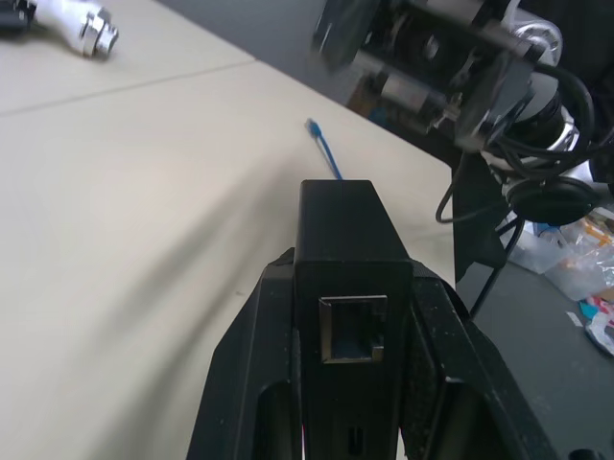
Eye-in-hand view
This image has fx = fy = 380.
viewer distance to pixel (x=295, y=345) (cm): 6.5
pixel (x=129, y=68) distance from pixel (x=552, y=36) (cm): 38.7
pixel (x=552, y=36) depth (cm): 24.6
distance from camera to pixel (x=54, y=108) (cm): 29.5
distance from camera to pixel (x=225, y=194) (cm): 30.5
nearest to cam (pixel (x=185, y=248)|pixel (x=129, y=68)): pixel (x=185, y=248)
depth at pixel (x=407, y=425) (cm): 7.2
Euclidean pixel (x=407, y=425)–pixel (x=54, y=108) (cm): 34.1
